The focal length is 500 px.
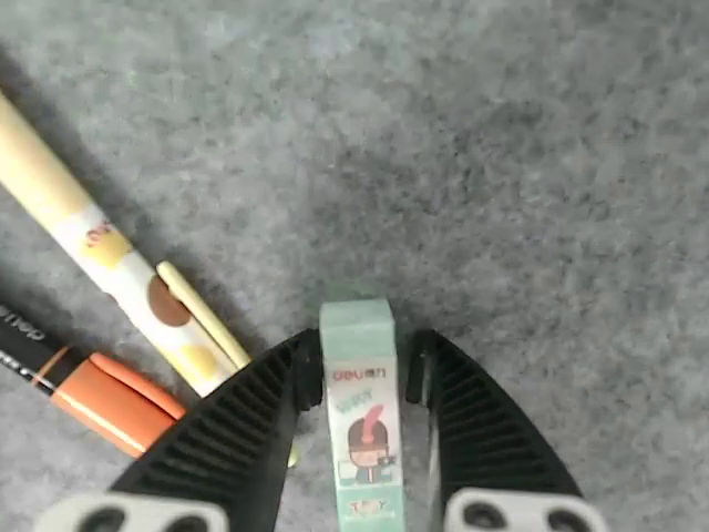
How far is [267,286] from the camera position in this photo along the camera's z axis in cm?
11.8

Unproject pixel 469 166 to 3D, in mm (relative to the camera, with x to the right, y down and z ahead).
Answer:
(23, -22, 109)

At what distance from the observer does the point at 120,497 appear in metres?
0.069

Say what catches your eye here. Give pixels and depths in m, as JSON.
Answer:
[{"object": "small green eraser", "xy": [357, 432], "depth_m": 0.114}, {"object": "cream pen", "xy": [101, 249], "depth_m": 0.106}, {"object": "orange pen", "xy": [106, 388], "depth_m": 0.118}]

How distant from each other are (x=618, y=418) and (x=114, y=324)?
129 mm

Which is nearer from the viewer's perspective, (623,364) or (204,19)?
(204,19)

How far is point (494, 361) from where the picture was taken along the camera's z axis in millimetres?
125

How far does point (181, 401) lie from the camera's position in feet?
0.416

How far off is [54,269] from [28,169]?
1.04 inches

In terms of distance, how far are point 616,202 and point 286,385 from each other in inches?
3.25

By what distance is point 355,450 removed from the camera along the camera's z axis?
0.115 m

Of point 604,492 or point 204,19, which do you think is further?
point 604,492

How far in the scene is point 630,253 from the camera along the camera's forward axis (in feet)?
0.380

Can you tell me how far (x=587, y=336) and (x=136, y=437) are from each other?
11.2cm

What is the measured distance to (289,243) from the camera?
11.5 cm

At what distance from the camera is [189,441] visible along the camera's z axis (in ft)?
0.276

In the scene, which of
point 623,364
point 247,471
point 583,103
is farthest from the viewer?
point 623,364

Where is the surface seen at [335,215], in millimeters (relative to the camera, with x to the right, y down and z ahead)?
(-7, -12, 113)
